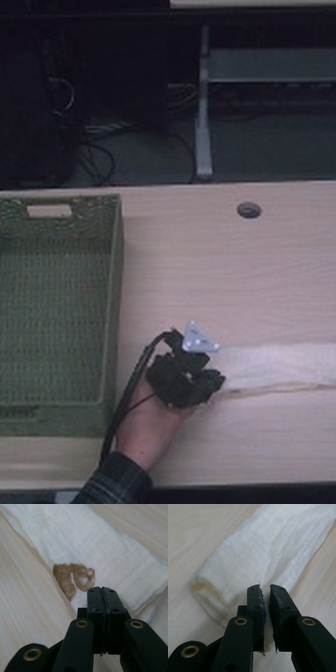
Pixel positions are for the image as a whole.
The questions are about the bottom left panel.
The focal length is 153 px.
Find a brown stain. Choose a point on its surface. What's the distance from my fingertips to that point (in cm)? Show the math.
Where the fingertips would meet: pixel (97, 596), depth ~ 11.2 cm
Brown stain: pixel (75, 577), depth ~ 12.5 cm
Forward = object depth - fingertip depth = 12.5 - 11.2 = 1.3 cm
Right of the fingertips ~ -1.7 cm
Down from the fingertips ~ -1.5 cm
Total distance = sqrt(forward**2 + right**2 + down**2) = sqrt(1.3**2 + (-1.7)**2 + (-1.5)**2) = 2.6 cm
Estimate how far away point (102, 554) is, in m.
0.13
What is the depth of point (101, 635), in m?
0.07
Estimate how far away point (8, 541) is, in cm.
16.7
